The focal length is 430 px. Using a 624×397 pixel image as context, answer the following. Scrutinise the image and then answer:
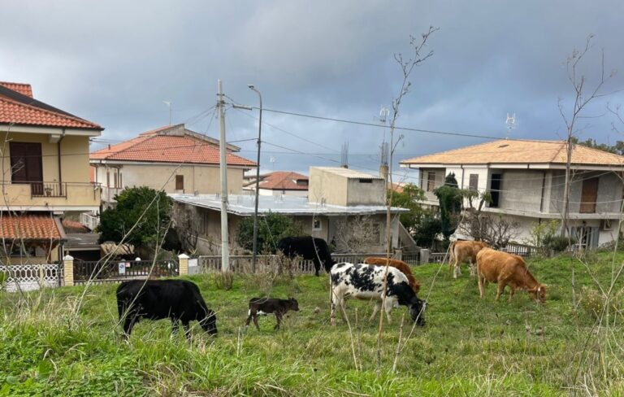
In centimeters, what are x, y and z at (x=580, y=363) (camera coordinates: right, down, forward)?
(230, 141, 364)

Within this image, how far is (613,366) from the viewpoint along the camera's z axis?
4.29 m

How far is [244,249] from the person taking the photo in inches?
774

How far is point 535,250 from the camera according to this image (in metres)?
19.1

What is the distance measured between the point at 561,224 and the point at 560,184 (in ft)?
12.3

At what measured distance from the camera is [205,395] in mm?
3188

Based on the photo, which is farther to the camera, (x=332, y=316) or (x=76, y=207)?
(x=76, y=207)

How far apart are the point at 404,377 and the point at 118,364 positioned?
2.68 m

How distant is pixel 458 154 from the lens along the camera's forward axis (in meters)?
34.5

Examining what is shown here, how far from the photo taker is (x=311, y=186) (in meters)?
28.7

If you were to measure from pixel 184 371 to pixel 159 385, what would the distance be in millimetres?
317

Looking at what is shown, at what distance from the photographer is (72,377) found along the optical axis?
3.25 metres

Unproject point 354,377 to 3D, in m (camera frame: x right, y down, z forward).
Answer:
(0.39, 1.61, 3.84)

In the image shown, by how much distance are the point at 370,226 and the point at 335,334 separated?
15297 mm

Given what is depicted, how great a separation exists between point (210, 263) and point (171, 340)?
41.9ft

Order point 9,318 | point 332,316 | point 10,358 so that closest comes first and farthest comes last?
point 10,358
point 9,318
point 332,316

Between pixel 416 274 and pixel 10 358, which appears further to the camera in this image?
pixel 416 274

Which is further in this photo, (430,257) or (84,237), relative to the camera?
(84,237)

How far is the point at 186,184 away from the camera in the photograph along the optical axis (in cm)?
3338

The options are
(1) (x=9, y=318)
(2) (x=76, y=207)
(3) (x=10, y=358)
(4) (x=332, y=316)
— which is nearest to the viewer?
(3) (x=10, y=358)

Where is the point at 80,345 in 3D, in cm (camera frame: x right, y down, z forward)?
(-211, 134, 387)

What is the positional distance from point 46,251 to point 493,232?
69.1 feet

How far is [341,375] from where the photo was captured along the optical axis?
13.0 ft
